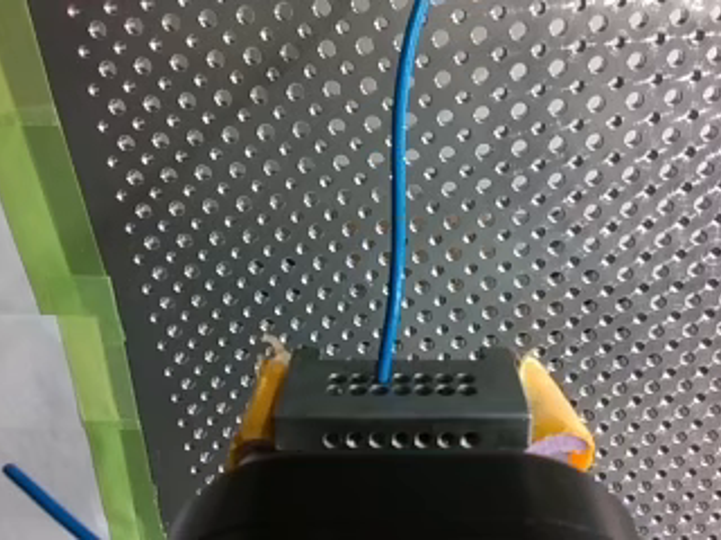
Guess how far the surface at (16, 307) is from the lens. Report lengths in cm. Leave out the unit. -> 44
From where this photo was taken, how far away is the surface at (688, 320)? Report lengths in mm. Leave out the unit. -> 406
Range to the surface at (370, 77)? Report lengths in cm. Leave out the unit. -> 37
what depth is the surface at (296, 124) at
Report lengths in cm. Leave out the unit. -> 38
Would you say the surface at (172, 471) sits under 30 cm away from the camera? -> no
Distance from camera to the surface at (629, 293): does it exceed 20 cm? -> yes
